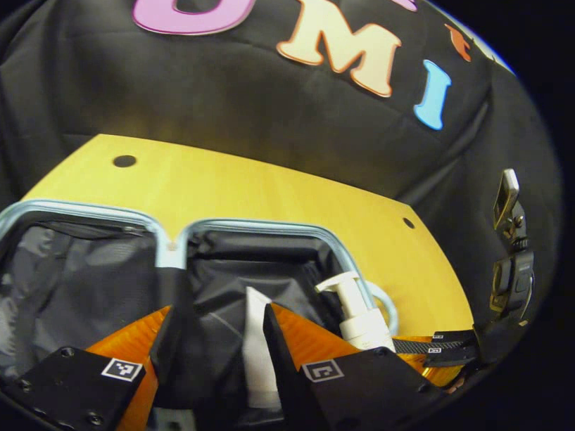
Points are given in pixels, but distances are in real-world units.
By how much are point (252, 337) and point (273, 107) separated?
0.527 metres

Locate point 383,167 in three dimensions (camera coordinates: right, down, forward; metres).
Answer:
(0.333, -0.177, 0.703)

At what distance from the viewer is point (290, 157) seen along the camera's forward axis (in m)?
0.609

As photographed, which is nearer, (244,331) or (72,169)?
(244,331)

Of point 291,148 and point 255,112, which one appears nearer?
point 255,112

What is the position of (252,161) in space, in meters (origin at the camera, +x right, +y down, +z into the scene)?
(-0.087, -0.162, 0.571)

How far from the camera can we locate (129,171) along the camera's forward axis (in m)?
0.352

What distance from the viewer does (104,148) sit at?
1.230ft

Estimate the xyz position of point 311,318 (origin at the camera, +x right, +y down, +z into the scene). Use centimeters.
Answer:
(3.8, 14.6, 25.9)

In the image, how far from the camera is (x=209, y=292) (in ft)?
0.753

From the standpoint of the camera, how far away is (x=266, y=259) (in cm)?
28.9

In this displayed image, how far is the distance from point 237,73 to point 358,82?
31.5 centimetres

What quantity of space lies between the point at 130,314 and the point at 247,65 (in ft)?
1.813

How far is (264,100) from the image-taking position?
0.472 meters

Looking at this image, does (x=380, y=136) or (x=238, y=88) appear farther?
(x=380, y=136)

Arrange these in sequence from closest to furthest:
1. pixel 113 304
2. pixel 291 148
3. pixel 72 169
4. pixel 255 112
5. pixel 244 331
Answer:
pixel 113 304
pixel 244 331
pixel 72 169
pixel 255 112
pixel 291 148

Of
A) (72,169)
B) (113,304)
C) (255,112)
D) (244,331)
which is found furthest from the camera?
(255,112)

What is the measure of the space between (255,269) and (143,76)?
0.522m

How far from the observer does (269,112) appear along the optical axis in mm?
499

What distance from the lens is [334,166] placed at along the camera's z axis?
66.1cm

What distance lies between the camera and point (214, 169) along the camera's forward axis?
0.470 metres

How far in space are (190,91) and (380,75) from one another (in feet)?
1.682

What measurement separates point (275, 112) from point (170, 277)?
1.606 ft
